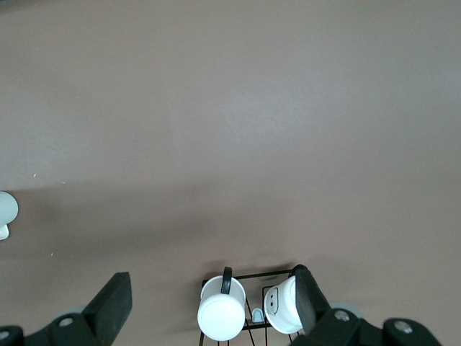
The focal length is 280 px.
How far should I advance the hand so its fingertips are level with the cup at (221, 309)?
approximately 12.3 inches
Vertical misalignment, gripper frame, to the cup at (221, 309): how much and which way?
8.7 inches down
